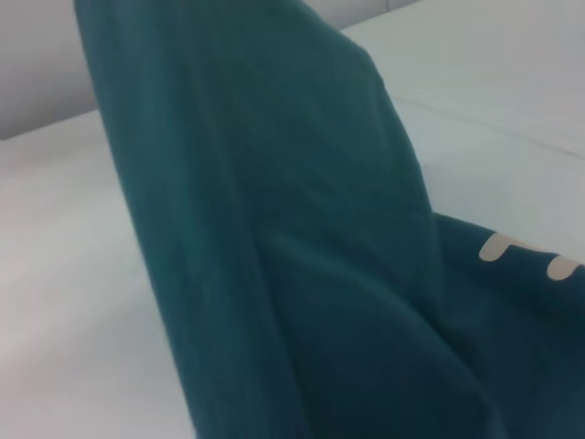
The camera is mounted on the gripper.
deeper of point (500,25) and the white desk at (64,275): Point (500,25)
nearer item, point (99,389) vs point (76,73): Point (99,389)
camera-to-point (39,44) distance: 63 cm
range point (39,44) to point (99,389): 48 cm
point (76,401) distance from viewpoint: 28 cm
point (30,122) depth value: 65 cm
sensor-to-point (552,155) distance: 40 cm
